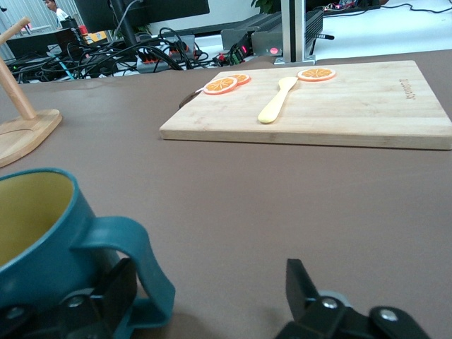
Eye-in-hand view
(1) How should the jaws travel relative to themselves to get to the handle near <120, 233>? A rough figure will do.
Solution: left by 37mm, up by 39mm, back by 41mm
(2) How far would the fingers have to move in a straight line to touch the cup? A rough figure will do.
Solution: roughly 87mm
